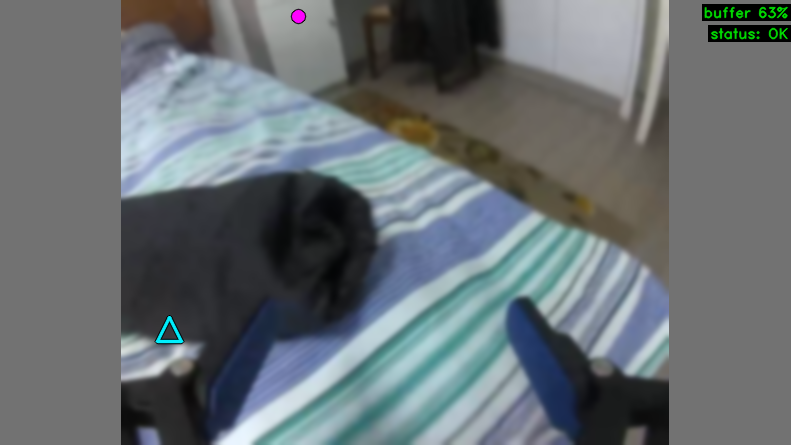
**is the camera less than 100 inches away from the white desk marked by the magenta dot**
Yes

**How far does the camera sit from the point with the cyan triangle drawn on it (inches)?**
~8.0 inches

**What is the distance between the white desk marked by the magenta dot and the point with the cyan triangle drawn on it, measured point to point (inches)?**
~64.1 inches

